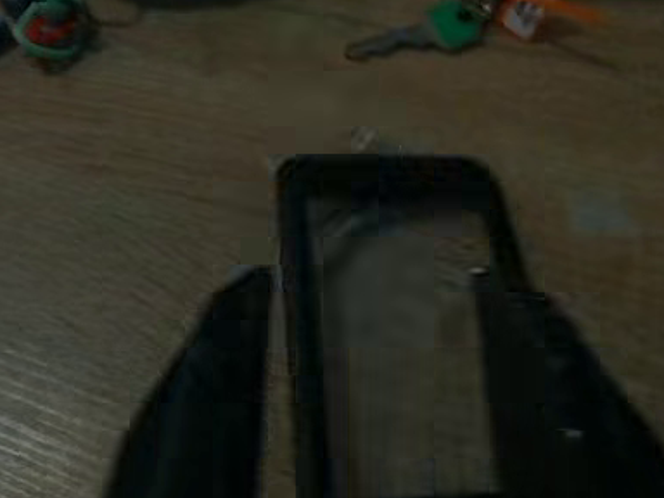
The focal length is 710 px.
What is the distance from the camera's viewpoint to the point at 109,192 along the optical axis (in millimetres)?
233

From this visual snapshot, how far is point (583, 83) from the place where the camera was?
0.839ft

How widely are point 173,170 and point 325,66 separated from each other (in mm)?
71

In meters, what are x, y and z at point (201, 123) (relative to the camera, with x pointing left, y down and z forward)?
(0.046, -0.045, 0.249)

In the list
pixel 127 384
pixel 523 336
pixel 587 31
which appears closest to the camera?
pixel 523 336

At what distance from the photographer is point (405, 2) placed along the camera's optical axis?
0.283 m

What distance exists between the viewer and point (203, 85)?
0.260m

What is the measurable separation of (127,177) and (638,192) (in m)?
0.169

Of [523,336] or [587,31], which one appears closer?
[523,336]

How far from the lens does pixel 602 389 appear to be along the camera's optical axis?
3.12 inches

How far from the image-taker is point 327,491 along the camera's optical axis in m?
0.174

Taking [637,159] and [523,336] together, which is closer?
[523,336]

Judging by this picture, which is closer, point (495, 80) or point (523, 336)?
point (523, 336)

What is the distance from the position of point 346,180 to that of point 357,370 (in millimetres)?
64

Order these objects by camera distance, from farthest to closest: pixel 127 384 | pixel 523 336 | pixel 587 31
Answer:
1. pixel 587 31
2. pixel 127 384
3. pixel 523 336

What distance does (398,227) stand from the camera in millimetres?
218

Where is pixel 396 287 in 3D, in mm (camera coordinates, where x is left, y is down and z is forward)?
(-19, 11, 207)

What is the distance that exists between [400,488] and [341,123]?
4.94 inches

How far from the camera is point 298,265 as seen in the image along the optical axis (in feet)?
0.682

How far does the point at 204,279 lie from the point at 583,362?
147 millimetres

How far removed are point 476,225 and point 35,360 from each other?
0.446ft

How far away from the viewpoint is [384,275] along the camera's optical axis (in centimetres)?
20.9

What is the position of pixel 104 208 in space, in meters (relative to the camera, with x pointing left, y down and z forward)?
(0.074, -0.013, 0.230)
